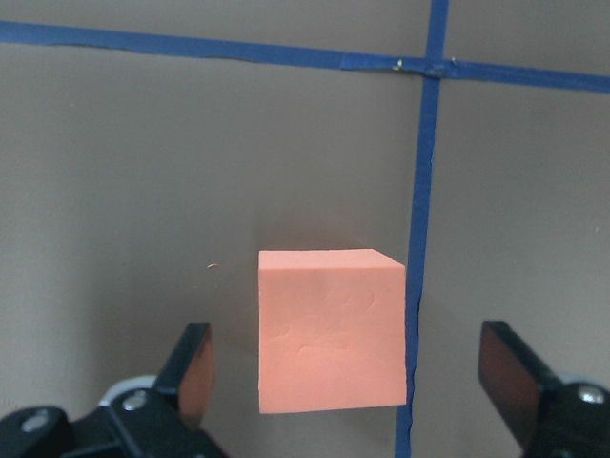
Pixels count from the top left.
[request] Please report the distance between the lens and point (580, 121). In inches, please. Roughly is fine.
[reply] about 10 in
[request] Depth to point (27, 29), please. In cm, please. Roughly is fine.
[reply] about 22 cm
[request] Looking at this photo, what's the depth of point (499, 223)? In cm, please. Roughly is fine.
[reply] about 25 cm
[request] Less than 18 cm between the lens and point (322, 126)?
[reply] no
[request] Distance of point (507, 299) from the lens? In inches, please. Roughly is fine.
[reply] about 10 in
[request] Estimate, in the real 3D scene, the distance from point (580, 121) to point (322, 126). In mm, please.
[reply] about 149 mm
